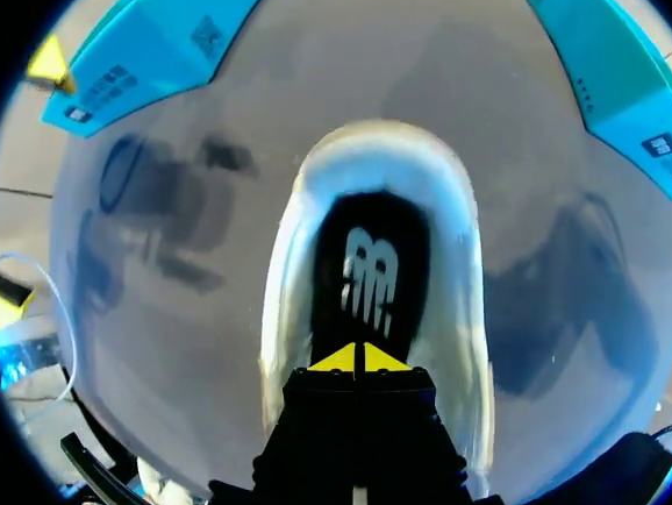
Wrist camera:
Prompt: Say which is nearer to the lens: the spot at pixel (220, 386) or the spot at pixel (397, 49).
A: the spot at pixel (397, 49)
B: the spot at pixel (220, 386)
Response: A

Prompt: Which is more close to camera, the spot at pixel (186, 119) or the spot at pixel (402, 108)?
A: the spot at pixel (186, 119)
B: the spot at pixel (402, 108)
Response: B

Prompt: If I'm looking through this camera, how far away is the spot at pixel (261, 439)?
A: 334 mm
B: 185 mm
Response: B

